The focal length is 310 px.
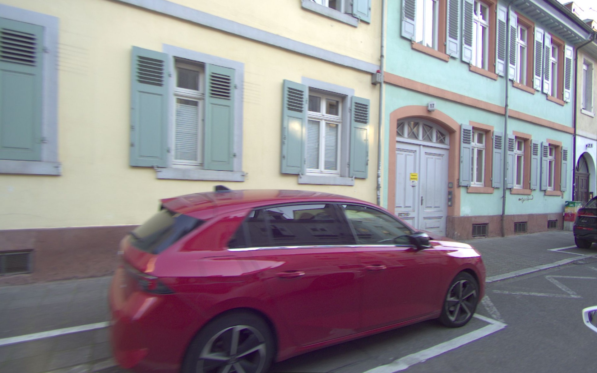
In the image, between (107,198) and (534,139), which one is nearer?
(107,198)

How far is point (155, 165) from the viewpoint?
192 inches

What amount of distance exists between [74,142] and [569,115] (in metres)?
17.5

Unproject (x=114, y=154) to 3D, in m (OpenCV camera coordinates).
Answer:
(-2.82, -0.49, 4.64)

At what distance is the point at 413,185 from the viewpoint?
28.0 feet

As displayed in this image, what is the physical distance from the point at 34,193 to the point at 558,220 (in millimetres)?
16795

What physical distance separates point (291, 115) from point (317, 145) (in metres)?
1.00

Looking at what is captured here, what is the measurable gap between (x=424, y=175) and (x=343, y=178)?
3.19m

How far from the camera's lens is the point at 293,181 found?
625 centimetres

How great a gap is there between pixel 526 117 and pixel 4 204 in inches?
564

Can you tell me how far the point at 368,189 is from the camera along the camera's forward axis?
731cm

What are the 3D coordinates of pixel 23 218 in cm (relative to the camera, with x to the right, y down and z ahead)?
(-373, 38, 411)

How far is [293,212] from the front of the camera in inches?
107

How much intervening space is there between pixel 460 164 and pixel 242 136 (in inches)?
268

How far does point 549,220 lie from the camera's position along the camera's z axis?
1254 cm

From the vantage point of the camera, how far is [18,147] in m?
4.08

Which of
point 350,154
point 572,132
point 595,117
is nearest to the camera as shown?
point 350,154

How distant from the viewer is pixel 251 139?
18.9 ft

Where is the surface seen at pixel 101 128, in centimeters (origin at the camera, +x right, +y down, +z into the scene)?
(-296, -86, 455)

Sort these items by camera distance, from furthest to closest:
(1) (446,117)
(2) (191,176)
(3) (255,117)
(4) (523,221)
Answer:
(4) (523,221)
(1) (446,117)
(3) (255,117)
(2) (191,176)

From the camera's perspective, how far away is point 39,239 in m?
4.17

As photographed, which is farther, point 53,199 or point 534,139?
point 534,139

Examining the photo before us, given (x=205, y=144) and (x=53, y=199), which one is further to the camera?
(x=205, y=144)
